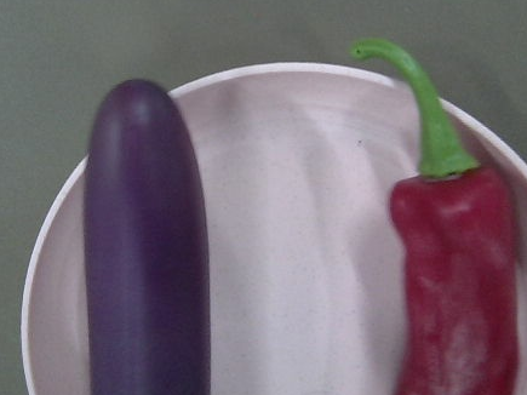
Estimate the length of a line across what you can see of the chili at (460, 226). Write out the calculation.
Real size ≈ 4.0 cm
Endpoints: (399, 233), (516, 221)
Apparent size = √((516 - 399)² + (233 - 221)²) = 118 px
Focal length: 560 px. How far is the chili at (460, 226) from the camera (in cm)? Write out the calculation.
Distance from the camera = focal length · real size / apparent size = 560 · 4.0 / 118 = 19.0 cm
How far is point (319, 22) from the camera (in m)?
0.217
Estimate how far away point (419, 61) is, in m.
0.211
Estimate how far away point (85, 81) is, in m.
0.228
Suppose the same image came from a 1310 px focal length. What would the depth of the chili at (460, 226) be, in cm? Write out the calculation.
Distance from the camera = focal length · real size / apparent size = 1310 · 4.0 / 118 = 44.4 cm
